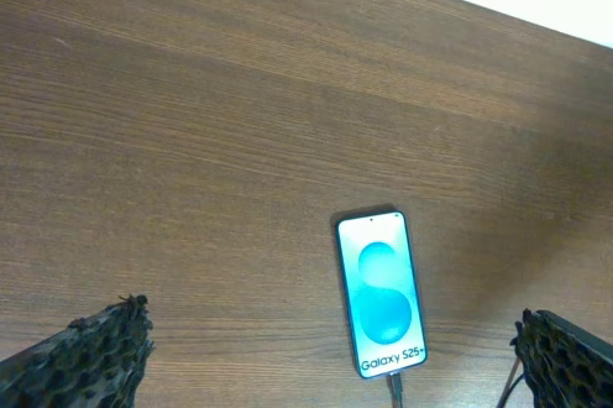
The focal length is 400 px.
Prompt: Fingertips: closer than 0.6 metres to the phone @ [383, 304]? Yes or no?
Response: yes

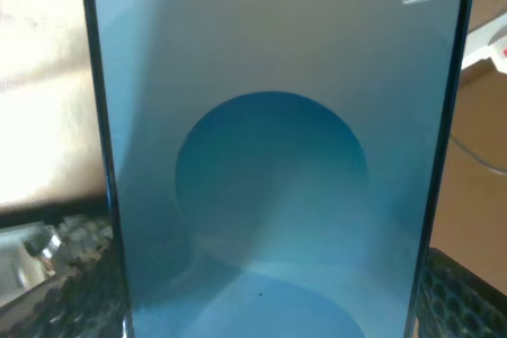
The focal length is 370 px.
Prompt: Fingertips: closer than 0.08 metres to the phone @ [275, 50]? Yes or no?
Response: yes

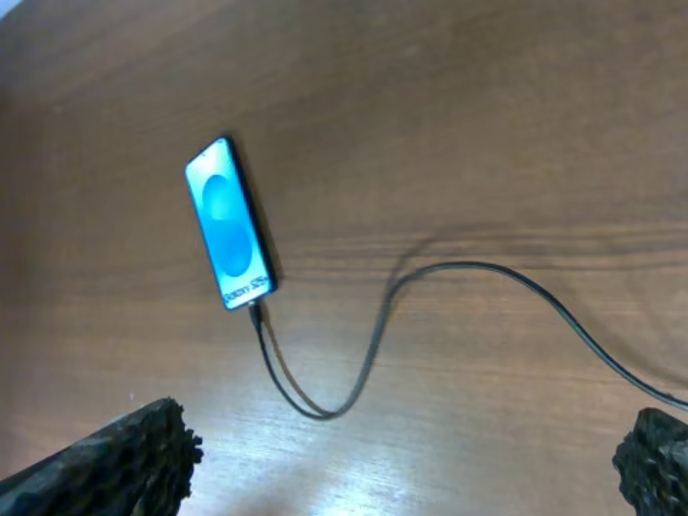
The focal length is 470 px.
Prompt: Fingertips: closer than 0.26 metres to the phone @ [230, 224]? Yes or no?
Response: no

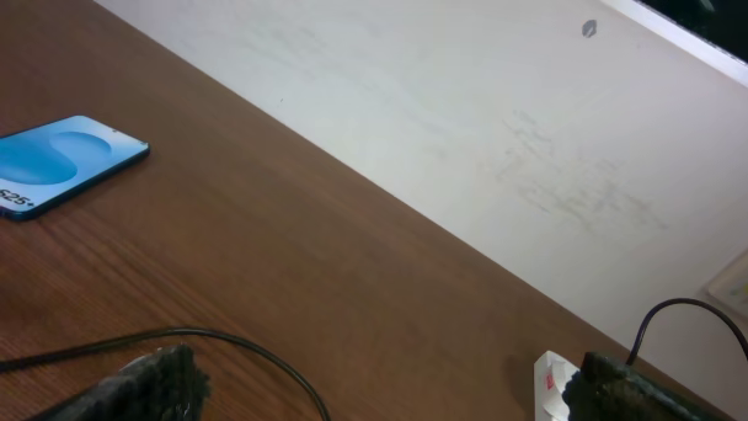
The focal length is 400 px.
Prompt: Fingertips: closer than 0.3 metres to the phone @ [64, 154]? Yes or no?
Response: no

